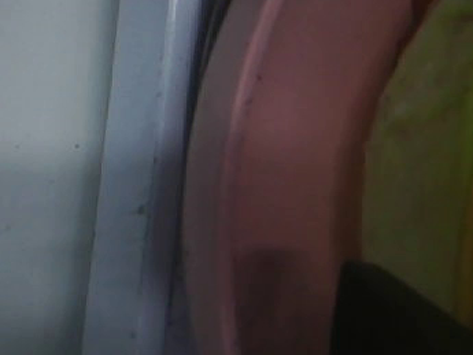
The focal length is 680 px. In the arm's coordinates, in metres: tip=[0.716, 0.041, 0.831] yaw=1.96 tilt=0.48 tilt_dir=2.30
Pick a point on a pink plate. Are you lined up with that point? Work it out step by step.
Pink plate: at (317, 19)
Where the gripper would land: (7, 190)
Error right in the image ≈ 0.064 m
Error up in the image ≈ 0.049 m
Image right, in the arm's axes = (cos(yaw), sin(yaw)) = (cos(1.96), sin(1.96)) = (-0.379, 0.925)
Image up, in the arm's axes = (-sin(yaw), cos(yaw)) = (-0.925, -0.379)
Move = error right * image right + error up * image up = 0.064 * (-0.379, 0.925) + 0.049 * (-0.925, -0.379) = (-0.070, 0.041) m
Goal = tip + move = (0.716, 0.041) + (-0.070, 0.041) = (0.646, 0.082) m
Length of the move = sqrt((-0.070)^2 + 0.041^2) = 0.081 m
Lined up (within 0.02 m)? 0.081 >= 0.02, so no
